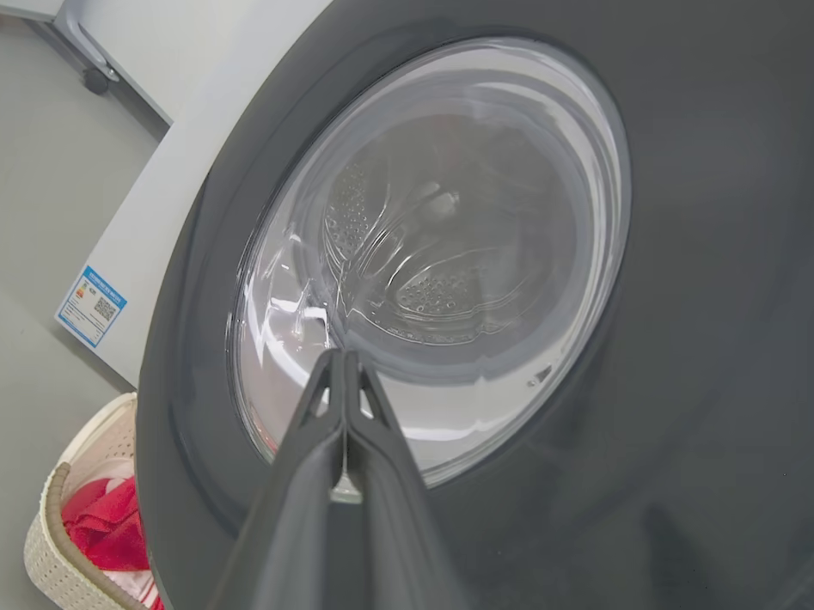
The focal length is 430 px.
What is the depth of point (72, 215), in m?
0.72
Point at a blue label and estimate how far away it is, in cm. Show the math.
Pixel: (91, 306)
Edges: (69, 292), (113, 323)
Size in the image = sqrt((113 - 69)^2 + (323 - 292)^2) = 54 px
Actual size ≈ 6.5 cm
Depth = focal length * actual size / size in the image = 430 * 6.5 / 54 = 51.8 cm
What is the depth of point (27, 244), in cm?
61.8
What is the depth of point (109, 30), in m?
0.80
